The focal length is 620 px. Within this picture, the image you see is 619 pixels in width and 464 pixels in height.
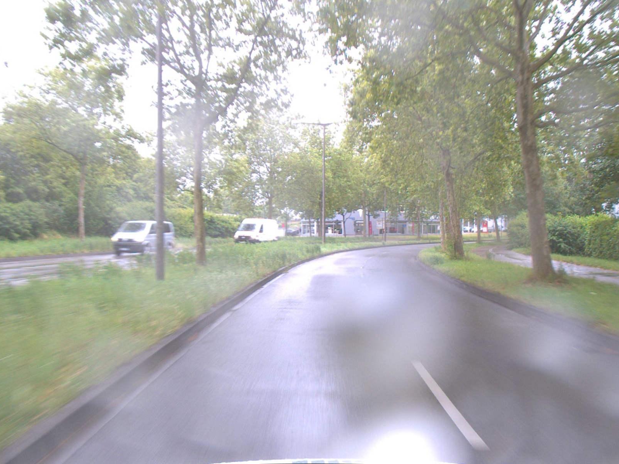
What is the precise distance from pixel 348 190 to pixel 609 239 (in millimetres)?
45418

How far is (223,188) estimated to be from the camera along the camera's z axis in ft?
190

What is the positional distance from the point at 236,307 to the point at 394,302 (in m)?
3.63

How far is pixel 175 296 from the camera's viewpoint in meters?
11.2

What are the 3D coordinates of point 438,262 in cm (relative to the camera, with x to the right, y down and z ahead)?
(569, 128, 2755)

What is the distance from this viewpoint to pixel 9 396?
459cm

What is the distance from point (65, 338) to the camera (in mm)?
7173

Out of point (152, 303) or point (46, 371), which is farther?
point (152, 303)

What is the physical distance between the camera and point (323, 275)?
843 inches

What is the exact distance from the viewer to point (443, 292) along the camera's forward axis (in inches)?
660

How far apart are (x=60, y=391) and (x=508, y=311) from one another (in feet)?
32.1

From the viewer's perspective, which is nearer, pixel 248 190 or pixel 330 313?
pixel 330 313

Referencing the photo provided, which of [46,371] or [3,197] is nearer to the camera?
[46,371]

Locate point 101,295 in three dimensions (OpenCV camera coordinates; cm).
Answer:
(-386, 111, 1156)

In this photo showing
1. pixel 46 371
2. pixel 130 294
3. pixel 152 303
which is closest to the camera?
pixel 46 371

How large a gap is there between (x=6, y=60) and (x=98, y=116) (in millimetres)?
29500

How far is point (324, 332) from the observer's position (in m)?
9.66

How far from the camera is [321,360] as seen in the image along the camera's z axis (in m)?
7.52

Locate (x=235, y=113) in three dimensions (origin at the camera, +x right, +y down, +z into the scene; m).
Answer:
(-2.81, -4.27, 23.63)

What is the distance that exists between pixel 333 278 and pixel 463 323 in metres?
9.68

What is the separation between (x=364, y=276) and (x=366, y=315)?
1020cm

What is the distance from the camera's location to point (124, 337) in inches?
297

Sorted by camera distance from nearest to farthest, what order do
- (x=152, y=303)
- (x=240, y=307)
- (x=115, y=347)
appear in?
(x=115, y=347)
(x=152, y=303)
(x=240, y=307)
